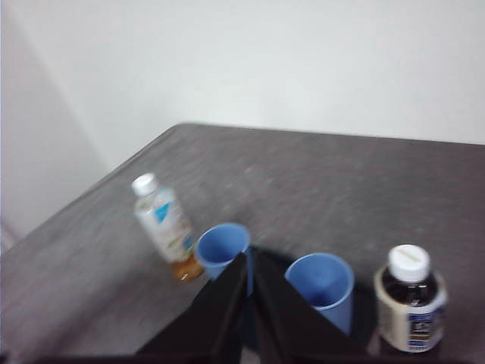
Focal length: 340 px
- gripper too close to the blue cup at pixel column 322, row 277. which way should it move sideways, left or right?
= left
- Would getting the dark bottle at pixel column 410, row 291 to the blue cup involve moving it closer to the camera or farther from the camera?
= farther
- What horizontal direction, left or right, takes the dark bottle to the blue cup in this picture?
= left
